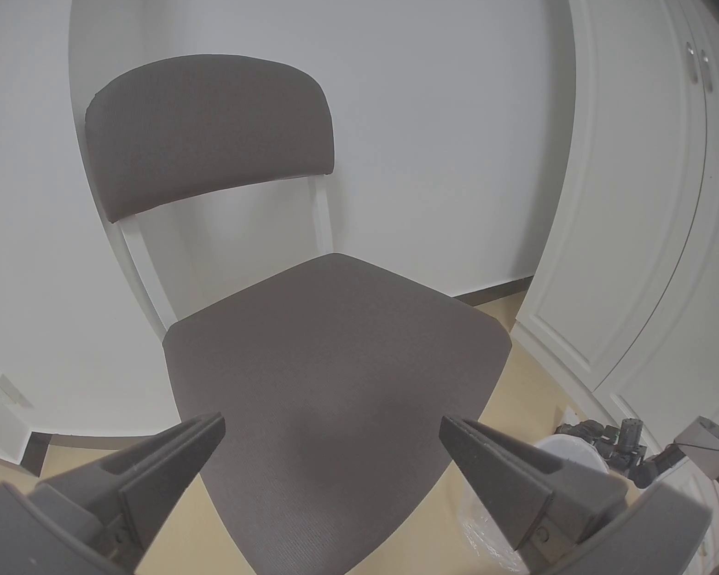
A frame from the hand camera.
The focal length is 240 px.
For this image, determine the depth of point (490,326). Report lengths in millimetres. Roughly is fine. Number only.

307

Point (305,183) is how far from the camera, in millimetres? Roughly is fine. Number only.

542

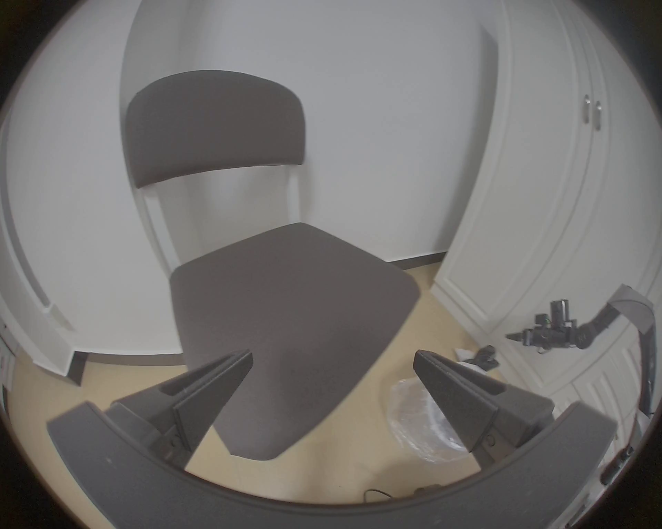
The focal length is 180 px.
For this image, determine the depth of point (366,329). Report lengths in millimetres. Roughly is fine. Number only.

232

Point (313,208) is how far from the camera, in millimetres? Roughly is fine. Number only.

649

